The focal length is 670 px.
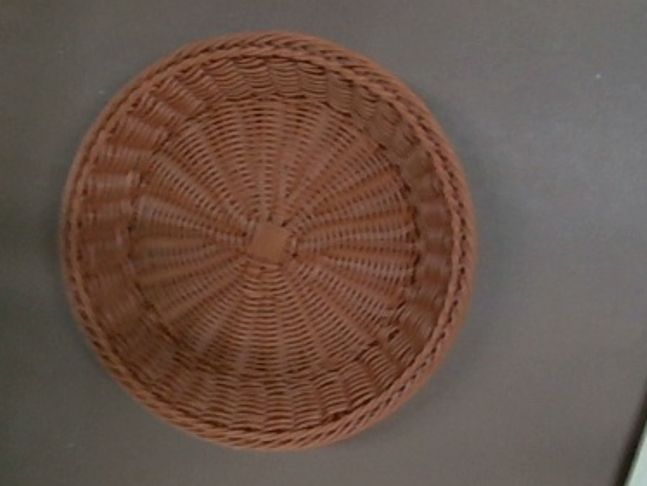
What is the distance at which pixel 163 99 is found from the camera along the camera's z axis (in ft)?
1.564

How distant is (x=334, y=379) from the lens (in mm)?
513

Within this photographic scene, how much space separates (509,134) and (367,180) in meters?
0.111

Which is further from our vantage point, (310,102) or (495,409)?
(495,409)

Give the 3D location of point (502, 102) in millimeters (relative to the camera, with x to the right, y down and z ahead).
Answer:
(132, -103, 502)

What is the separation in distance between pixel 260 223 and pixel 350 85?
0.405 ft

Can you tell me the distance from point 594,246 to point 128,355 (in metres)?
0.359

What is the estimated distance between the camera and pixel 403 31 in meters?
0.500

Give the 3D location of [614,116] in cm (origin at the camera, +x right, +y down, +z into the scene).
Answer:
(21.3, -9.2, 49.8)

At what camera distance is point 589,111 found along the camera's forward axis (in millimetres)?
499

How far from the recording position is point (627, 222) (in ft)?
1.658

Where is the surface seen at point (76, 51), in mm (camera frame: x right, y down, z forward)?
(-189, -147, 516)

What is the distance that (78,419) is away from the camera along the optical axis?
21.58 inches

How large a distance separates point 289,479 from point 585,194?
323 millimetres

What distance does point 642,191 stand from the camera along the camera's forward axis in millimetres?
502

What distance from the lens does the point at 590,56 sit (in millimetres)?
495

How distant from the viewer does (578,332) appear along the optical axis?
51.6 centimetres

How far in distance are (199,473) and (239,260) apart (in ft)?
0.607

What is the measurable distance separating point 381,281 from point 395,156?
94mm
